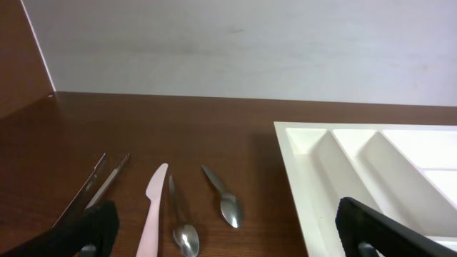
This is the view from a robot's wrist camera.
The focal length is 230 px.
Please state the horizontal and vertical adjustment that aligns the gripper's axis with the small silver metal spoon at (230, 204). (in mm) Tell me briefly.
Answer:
It's 2 mm right and 139 mm down.
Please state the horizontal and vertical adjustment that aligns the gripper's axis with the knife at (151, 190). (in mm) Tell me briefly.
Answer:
Shift 111 mm left and 152 mm down.
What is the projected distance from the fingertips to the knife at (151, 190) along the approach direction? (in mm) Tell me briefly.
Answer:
That'd be 187 mm.
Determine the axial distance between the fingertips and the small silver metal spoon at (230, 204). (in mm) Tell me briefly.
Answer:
147 mm forward.
